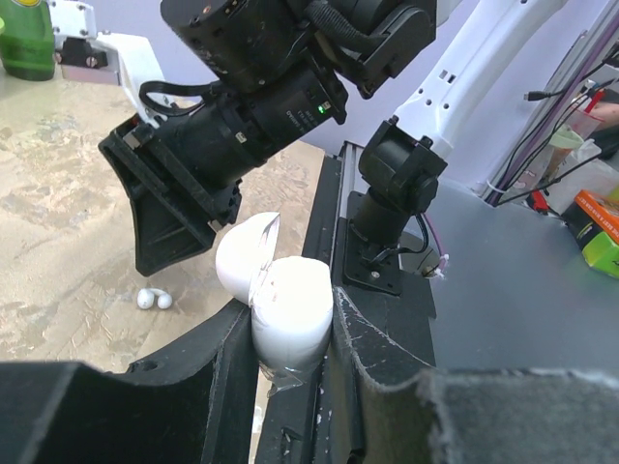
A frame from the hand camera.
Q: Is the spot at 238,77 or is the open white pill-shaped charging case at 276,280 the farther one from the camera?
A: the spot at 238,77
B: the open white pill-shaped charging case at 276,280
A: A: the spot at 238,77
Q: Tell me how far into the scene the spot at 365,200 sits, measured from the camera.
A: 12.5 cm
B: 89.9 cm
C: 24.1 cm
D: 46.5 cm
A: D: 46.5 cm
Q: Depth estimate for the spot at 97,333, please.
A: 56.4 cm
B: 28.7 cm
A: B: 28.7 cm
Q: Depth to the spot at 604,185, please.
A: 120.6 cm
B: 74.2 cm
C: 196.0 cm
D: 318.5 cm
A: B: 74.2 cm
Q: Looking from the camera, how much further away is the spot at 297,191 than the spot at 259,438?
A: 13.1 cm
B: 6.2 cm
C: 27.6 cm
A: C: 27.6 cm
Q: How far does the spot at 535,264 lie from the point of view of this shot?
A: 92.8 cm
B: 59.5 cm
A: B: 59.5 cm
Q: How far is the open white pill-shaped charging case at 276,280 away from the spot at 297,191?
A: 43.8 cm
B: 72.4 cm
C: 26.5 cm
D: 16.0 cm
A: A: 43.8 cm
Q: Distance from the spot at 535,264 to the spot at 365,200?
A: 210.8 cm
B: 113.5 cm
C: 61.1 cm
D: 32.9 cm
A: D: 32.9 cm
